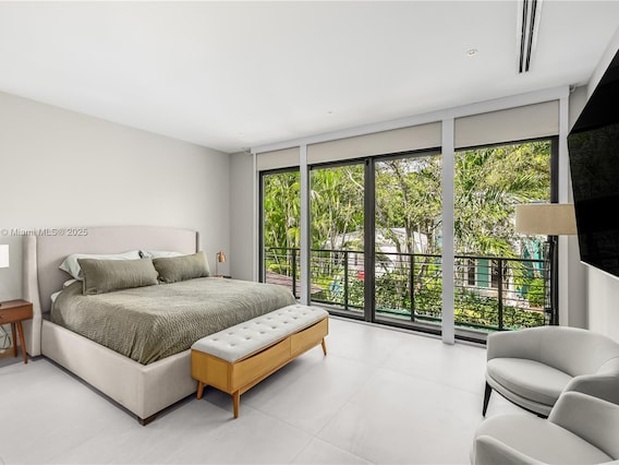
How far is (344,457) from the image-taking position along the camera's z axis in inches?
69.9

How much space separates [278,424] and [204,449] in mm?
483

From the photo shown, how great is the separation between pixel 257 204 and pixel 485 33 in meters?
3.78

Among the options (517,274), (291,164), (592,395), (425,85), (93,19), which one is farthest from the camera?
(291,164)

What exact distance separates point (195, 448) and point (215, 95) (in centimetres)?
298

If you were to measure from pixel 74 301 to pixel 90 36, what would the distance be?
2223 mm

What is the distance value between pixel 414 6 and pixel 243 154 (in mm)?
3920

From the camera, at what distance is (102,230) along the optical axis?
3.68m

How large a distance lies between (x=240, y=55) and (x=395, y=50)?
1.18 m

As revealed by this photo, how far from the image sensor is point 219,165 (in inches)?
211

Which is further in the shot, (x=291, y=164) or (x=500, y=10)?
(x=291, y=164)

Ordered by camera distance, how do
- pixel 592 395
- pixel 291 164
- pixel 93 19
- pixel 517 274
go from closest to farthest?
1. pixel 592 395
2. pixel 93 19
3. pixel 517 274
4. pixel 291 164

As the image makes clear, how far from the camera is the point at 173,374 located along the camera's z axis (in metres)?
2.19

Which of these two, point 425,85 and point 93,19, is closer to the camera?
point 93,19

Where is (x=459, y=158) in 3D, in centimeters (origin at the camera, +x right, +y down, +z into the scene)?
(215, -106, 463)

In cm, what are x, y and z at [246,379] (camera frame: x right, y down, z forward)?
(-45, 104, 222)

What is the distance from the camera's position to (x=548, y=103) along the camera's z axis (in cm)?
313

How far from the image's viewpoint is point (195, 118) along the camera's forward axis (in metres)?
3.77

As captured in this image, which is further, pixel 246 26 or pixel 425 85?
pixel 425 85

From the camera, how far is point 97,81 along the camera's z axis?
2.77 m

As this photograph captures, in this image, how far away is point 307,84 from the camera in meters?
2.94

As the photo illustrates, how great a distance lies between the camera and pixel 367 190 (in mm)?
4213

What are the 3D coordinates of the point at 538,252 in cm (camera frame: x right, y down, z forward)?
(276, 24, 392)
